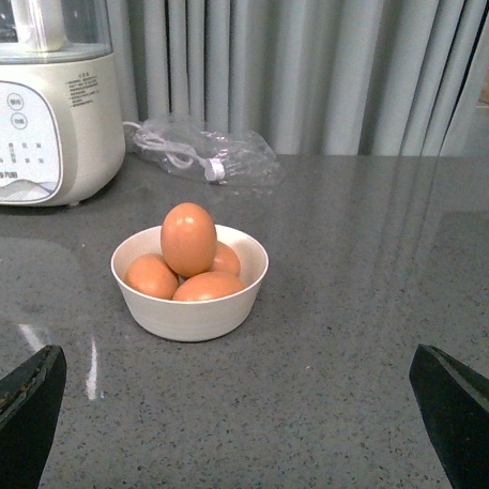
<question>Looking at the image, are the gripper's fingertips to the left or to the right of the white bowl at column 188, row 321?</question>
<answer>right</answer>
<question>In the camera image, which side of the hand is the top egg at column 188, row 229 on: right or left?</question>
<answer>left</answer>
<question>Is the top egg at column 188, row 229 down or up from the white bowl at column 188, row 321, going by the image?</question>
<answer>up</answer>
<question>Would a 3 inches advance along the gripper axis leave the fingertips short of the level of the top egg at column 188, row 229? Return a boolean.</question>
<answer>true</answer>
